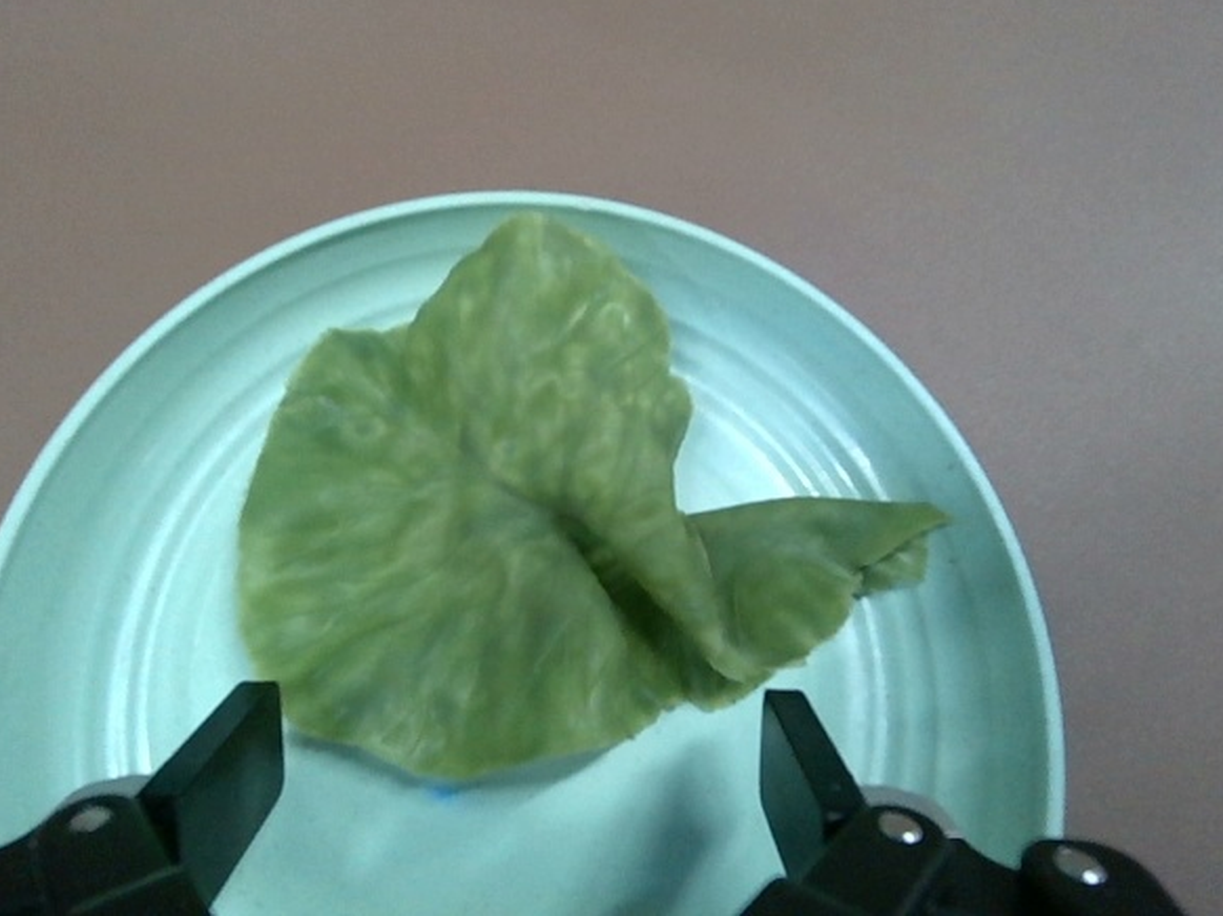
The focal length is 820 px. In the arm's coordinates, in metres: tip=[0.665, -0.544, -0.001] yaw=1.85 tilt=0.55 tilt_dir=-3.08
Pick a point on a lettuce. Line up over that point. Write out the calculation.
Lettuce: at (507, 519)
Where the gripper would land: (522, 728)
Offset right in the picture ≈ -0.004 m
Offset up in the picture ≈ 0.040 m
Picture right, in the arm's axes = (cos(yaw), sin(yaw)) = (cos(1.85), sin(1.85)) = (-0.276, 0.961)
Picture up, in the arm's axes = (-sin(yaw), cos(yaw)) = (-0.961, -0.276)
Move = offset right × picture right + offset up × picture up = -0.004 × (-0.276, 0.961) + 0.040 × (-0.961, -0.276) = (-0.037, -0.015) m
Goal = tip + move = (0.665, -0.544) + (-0.037, -0.015) = (0.628, -0.559) m
Distance to move = √((-0.037)² + (-0.015)²) = 0.040 m
Lined up to begin with (within 0.02 m)? 0.040 ≥ 0.02, so no
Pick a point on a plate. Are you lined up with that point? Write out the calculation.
Plate: at (85, 540)
Where the gripper would land: (522, 728)
Offset right in the picture ≈ -0.086 m
Offset up in the picture ≈ 0.033 m
Picture right, in the arm's axes = (cos(yaw), sin(yaw)) = (cos(1.85), sin(1.85)) = (-0.276, 0.961)
Picture up, in the arm's axes = (-sin(yaw), cos(yaw)) = (-0.961, -0.276)
Move = offset right × picture right + offset up × picture up = -0.086 × (-0.276, 0.961) + 0.033 × (-0.961, -0.276) = (-0.008, -0.092) m
Goal = tip + move = (0.665, -0.544) + (-0.008, -0.092) = (0.657, -0.636) m
Distance to move = √((-0.008)² + (-0.092)²) = 0.092 m
Lined up (within 0.02 m)? 0.092 ≥ 0.02, so no
